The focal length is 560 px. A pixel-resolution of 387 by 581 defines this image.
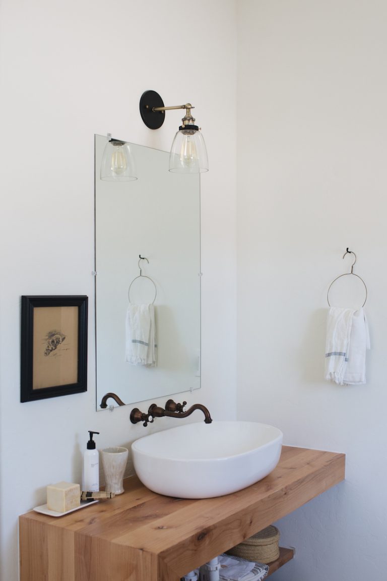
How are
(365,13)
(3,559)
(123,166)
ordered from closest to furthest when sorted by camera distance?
1. (3,559)
2. (123,166)
3. (365,13)

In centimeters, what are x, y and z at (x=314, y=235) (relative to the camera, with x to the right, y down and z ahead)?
(52, -24, 241)

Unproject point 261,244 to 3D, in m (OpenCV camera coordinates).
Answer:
(0.31, -0.21, 2.57)

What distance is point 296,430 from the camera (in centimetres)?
245

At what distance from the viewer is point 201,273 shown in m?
2.43

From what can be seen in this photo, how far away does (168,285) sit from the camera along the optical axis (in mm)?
2234

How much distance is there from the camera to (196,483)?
1.69 meters

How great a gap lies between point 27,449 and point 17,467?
6 cm

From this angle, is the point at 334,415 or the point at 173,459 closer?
the point at 173,459

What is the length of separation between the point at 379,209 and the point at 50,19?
1.38m

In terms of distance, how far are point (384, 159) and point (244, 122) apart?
2.33 ft

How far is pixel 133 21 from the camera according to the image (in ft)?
6.74

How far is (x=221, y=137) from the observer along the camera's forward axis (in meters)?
2.56

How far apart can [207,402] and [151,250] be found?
29.3 inches

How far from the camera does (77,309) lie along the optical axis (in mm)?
1795

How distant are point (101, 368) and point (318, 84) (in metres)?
1.51

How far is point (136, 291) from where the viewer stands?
2.07 meters

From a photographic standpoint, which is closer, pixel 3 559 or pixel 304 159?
pixel 3 559

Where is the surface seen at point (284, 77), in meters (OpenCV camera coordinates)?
(0.40, -0.95, 2.50)

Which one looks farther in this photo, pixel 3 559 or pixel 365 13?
pixel 365 13

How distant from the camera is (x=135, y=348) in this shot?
2064 millimetres

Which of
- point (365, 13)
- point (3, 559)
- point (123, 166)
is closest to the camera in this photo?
point (3, 559)

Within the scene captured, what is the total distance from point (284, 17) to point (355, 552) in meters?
2.30
